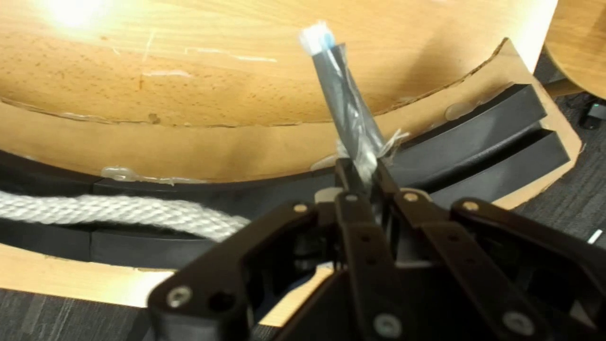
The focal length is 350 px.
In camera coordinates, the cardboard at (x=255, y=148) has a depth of 26.1 cm.
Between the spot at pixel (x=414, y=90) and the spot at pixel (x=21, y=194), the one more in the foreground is the spot at pixel (x=21, y=194).
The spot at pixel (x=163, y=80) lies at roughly 30.1 cm from the camera.
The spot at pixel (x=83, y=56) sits 29.5 cm from the camera.
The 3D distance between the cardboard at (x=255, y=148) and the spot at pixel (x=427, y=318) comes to 20.1 cm.
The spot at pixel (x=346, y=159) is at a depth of 16.5 cm.
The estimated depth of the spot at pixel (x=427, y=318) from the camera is 7.8 cm.
